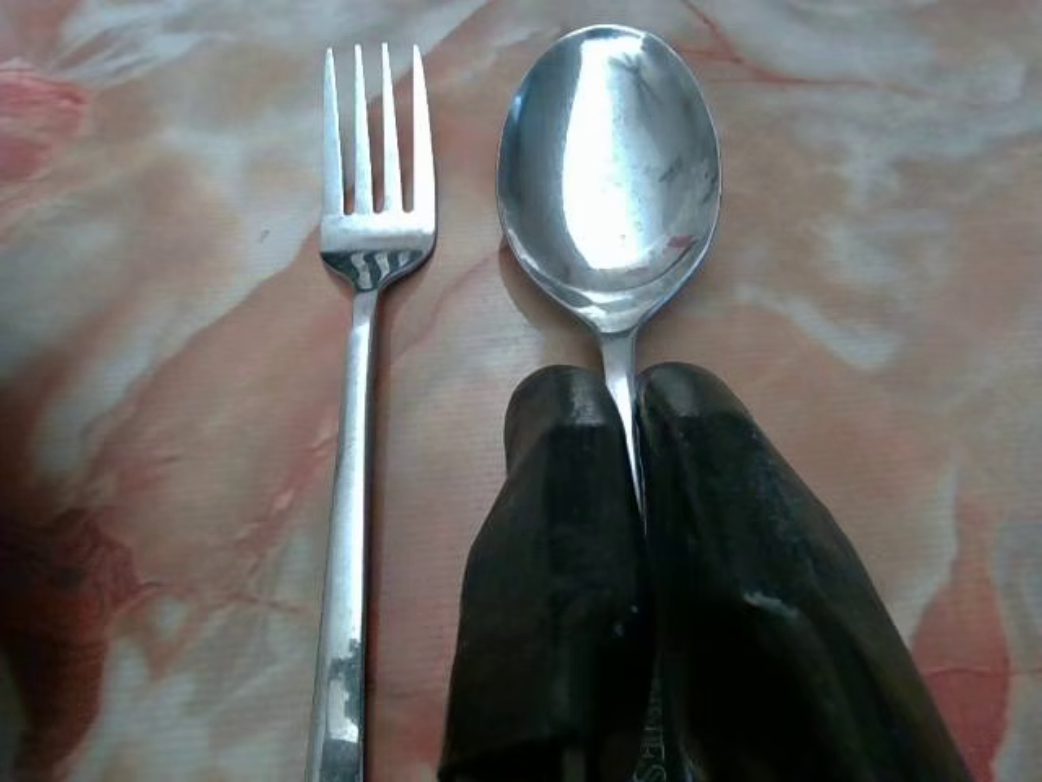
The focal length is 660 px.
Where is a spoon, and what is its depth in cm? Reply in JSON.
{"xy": [611, 155], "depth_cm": 12.8}
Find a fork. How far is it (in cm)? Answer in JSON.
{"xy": [370, 263], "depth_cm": 12.7}
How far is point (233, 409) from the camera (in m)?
0.117
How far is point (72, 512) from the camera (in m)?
0.106
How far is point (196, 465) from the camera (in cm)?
11.1
